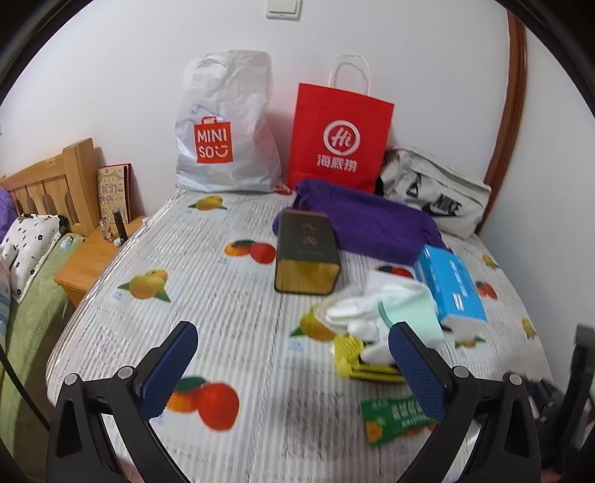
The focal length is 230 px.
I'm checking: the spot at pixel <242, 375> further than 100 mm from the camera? yes
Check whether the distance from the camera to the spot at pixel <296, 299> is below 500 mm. yes
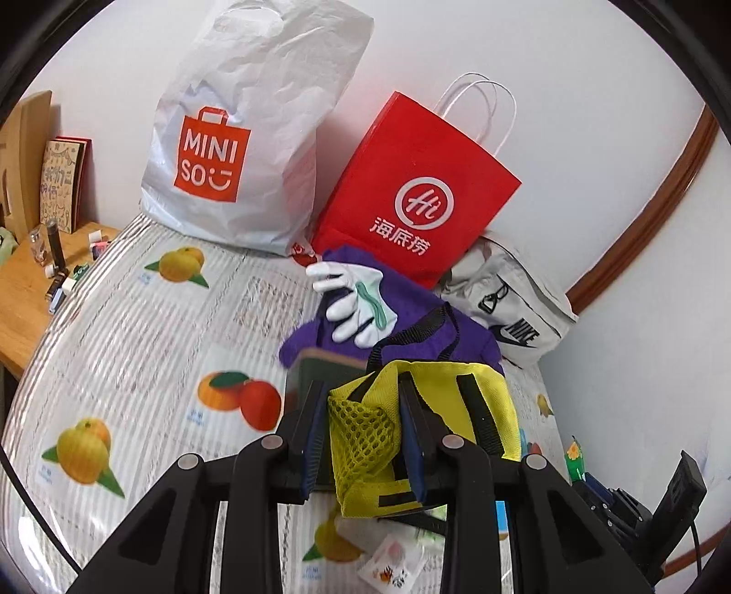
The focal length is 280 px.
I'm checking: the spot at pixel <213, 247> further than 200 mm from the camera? yes
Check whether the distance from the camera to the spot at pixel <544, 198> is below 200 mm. no
